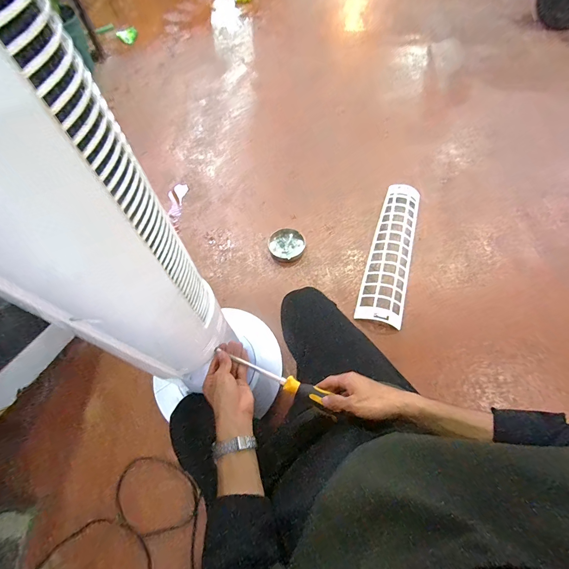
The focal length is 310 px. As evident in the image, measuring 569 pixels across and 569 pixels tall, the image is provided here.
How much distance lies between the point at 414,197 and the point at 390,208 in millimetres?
98

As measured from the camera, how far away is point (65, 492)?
718 mm

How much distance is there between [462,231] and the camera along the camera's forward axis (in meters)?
1.02

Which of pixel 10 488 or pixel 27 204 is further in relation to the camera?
pixel 10 488

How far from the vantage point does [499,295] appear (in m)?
0.93

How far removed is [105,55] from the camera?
5.031ft

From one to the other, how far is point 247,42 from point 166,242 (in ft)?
5.92

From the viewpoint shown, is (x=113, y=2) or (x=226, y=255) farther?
(x=113, y=2)

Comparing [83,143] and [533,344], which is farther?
[533,344]

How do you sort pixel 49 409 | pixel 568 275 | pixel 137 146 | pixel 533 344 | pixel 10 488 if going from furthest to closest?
pixel 137 146 → pixel 568 275 → pixel 533 344 → pixel 49 409 → pixel 10 488

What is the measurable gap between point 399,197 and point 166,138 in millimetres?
924

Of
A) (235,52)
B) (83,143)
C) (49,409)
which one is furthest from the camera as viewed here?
(235,52)

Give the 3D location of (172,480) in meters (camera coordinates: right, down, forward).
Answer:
(-0.281, 0.493, 0.774)

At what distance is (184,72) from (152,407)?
148.6cm

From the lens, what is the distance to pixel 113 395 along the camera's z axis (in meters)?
0.82

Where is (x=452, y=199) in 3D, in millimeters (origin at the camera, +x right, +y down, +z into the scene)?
(588, -296, 1078)

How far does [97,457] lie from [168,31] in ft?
6.47

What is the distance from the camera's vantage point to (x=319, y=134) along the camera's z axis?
116.4 centimetres

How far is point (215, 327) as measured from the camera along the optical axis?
1.717 feet

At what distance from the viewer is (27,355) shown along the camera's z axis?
2.320ft

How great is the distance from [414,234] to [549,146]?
24.94 inches

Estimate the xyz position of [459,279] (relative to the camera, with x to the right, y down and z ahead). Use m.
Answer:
(0.538, -0.015, 0.945)

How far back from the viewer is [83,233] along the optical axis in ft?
0.94
